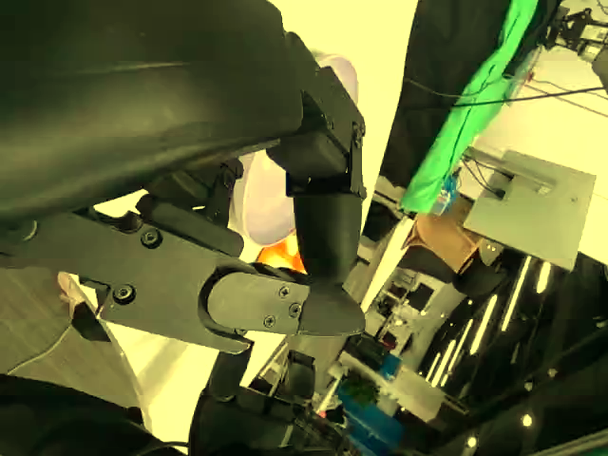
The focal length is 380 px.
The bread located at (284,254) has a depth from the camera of 0.45 m.
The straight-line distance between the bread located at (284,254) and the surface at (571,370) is 4.42 m.
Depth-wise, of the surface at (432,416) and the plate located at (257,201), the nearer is the plate located at (257,201).
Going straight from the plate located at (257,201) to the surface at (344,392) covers 6.12 m.
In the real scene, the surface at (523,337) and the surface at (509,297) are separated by 0.59 m, point to point.
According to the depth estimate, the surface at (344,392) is 5.89 m from the camera.
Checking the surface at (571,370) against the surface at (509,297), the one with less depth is the surface at (571,370).
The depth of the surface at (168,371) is 0.39 m.
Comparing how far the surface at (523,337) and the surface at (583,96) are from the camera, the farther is the surface at (523,337).
